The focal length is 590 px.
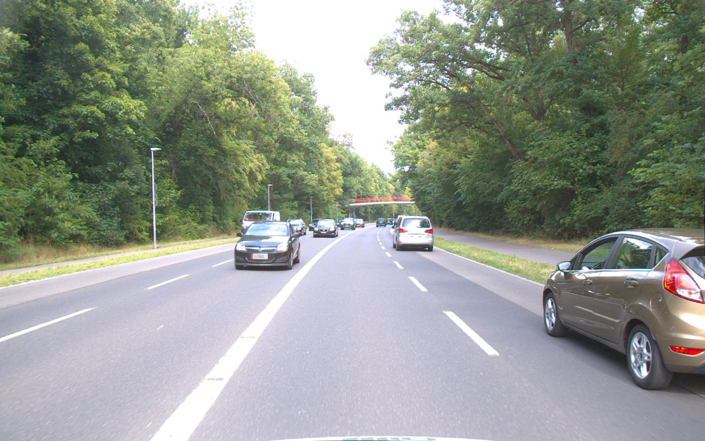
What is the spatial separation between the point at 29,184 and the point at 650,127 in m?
27.1

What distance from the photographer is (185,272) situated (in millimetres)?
16948

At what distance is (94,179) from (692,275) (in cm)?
3282

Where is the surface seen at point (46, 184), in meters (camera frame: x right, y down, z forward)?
(-13.47, -1.32, 25.61)

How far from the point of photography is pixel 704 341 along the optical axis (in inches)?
185

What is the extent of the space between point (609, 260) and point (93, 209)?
2887cm

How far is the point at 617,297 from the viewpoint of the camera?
6170mm

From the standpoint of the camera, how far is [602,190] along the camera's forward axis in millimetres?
30764

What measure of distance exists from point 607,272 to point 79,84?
30.2 metres

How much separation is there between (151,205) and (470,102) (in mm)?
21468

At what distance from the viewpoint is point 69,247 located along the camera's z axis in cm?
2802

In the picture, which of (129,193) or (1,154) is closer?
(1,154)

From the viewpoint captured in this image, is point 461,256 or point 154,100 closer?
point 461,256

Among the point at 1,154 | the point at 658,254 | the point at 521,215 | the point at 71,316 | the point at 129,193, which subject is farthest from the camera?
the point at 521,215

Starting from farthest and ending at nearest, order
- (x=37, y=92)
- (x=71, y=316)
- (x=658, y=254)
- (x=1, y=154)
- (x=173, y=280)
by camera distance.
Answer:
(x=37, y=92) > (x=1, y=154) > (x=173, y=280) > (x=71, y=316) > (x=658, y=254)

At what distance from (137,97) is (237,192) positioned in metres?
27.0

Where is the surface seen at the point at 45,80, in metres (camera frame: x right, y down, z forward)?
(-15.58, -6.49, 29.56)

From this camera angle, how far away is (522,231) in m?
38.6

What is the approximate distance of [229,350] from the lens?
6.97 metres

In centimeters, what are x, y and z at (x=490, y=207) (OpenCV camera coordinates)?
(1160, -75, 5222)

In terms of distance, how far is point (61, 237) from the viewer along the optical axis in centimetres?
2713

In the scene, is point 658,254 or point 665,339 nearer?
point 665,339

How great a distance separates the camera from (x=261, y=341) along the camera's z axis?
25.1 feet
